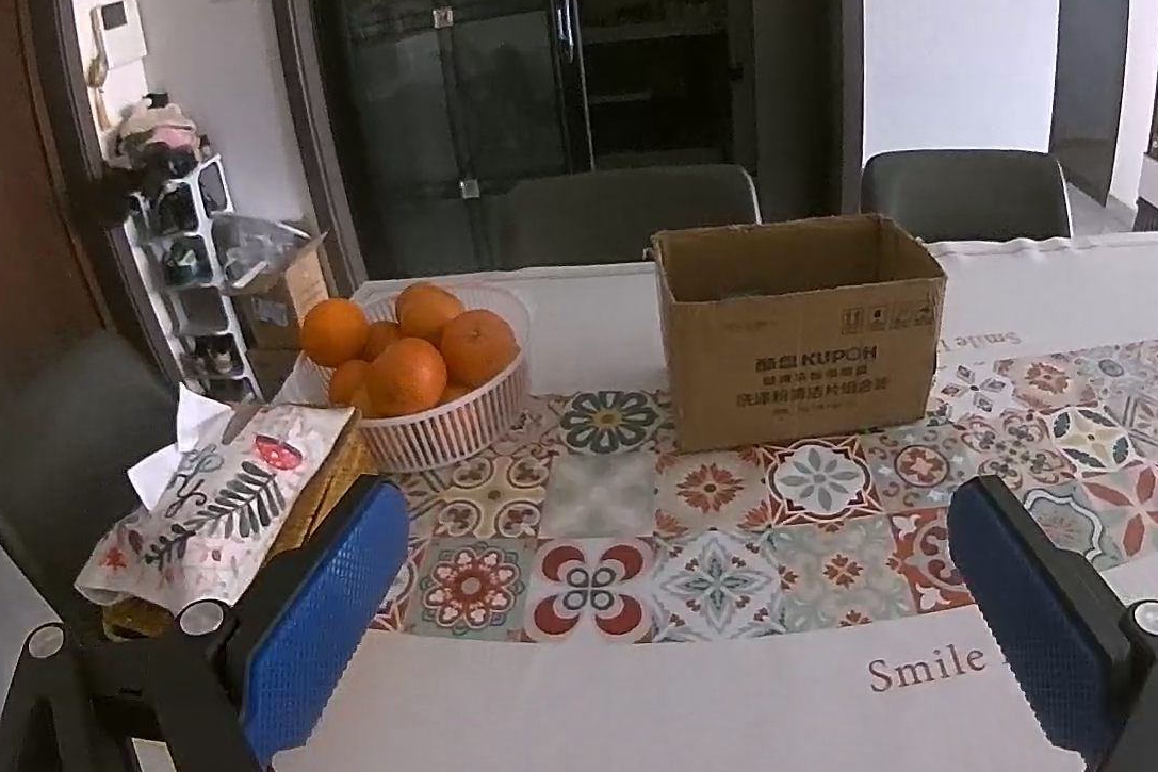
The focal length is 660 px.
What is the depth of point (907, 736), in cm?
32.1
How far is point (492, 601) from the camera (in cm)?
43.8
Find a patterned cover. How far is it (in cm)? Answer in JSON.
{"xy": [228, 509], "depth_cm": 32.8}
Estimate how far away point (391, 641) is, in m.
0.40
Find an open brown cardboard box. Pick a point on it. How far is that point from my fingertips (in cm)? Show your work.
Where the fingertips would meet: at (676, 466), depth ≈ 13.1 cm
Open brown cardboard box: at (798, 333), depth ≈ 51.6 cm
Forward = object depth − fingertip depth = 51.6 − 13.1 = 38.5 cm
Right of the fingertips ≈ 9.6 cm
Down from the fingertips ≈ -0.4 cm
Distance = √(forward² + right² + down²) = √(38.5² + 9.6² + (-0.4)²) = 39.7 cm
